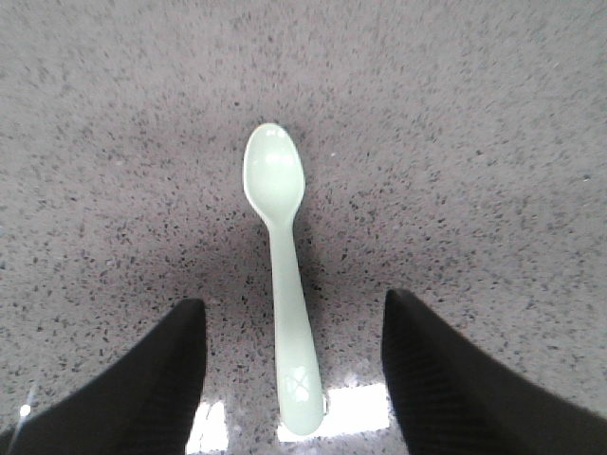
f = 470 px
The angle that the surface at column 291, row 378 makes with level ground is 13°.
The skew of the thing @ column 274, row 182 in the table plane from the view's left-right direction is 85°.
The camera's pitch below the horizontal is 81°.
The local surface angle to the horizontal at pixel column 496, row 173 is 0°.
